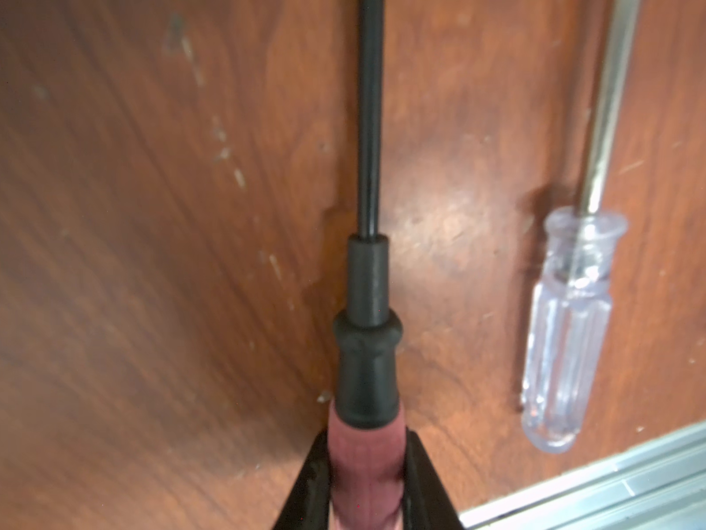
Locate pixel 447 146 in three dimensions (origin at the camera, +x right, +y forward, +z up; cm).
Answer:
(2.1, 6.3, 2.4)

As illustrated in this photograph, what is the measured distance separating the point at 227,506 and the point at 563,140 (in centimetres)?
14.5

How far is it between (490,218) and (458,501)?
0.12m

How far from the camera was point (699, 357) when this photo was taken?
0.11 m

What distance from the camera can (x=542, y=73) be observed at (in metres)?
0.06

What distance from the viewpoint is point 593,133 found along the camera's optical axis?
0.06 meters

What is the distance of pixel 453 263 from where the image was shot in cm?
7.4

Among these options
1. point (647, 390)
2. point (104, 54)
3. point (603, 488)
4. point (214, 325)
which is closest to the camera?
point (104, 54)

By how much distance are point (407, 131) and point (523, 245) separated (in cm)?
4.2

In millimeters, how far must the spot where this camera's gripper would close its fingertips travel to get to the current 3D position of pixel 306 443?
21

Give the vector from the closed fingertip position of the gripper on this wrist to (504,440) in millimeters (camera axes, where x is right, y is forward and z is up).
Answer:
(53, 16, -12)

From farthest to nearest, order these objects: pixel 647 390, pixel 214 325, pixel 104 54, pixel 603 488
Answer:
pixel 603 488, pixel 647 390, pixel 214 325, pixel 104 54

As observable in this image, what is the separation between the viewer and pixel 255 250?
0.222 ft

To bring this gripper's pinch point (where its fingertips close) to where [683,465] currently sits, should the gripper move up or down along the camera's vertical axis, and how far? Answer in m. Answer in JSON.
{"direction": "down", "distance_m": 0.044}

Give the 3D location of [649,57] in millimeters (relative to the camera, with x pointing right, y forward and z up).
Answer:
(64, 61, 42)

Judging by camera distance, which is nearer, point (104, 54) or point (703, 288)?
point (104, 54)

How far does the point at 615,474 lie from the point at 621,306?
0.10m

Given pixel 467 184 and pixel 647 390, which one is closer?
pixel 467 184

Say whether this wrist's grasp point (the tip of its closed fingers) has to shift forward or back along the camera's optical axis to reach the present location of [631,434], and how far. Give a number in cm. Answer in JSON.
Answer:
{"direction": "forward", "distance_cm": 2.8}

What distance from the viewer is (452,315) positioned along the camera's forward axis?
8.1 centimetres

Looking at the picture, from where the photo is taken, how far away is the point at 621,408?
0.11m

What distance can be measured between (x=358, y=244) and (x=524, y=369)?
74 millimetres

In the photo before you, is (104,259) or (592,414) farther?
(592,414)

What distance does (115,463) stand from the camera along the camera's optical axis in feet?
0.29

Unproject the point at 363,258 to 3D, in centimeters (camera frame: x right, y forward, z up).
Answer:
(0.2, 6.3, 0.1)

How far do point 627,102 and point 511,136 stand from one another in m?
0.03

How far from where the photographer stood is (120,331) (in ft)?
0.24
